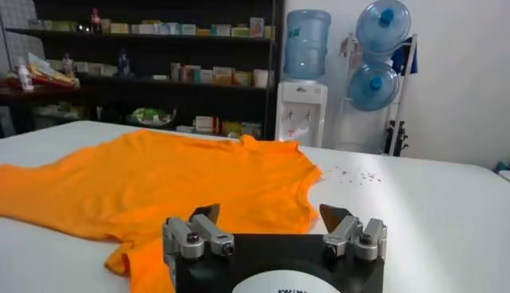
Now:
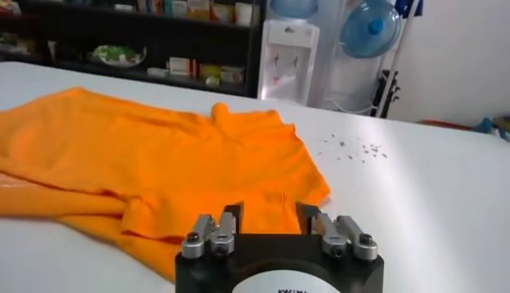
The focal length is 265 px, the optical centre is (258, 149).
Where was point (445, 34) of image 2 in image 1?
[444, 87]
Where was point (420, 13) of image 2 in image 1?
[415, 71]
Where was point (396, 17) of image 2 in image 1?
[394, 75]
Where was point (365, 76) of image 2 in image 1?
[373, 127]
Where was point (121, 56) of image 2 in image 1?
[155, 116]
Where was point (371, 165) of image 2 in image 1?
[368, 188]
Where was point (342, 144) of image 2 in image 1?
[343, 173]
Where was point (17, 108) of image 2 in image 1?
[93, 151]
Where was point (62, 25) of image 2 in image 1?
[108, 93]
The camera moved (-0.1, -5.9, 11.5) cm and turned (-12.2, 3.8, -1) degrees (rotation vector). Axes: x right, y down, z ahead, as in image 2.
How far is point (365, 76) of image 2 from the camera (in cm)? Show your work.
Same point in image 1: (373, 127)
Lens distortion: small
With the camera's turn undone = (373, 127) rotated by (12.2, -3.8, 1) degrees = (358, 72)
Shift in x = 358 - 365 = -7 px, too small to triangulate
Estimated depth ≈ 171.3 cm
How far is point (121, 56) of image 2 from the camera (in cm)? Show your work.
Same point in image 1: (155, 116)
Lens distortion: small
With the camera's turn undone = (155, 116) rotated by (12.2, -3.8, 1) degrees = (129, 52)
Shift in x = 129 - 121 = 8 px, too small to triangulate
Estimated depth ≈ 169.2 cm
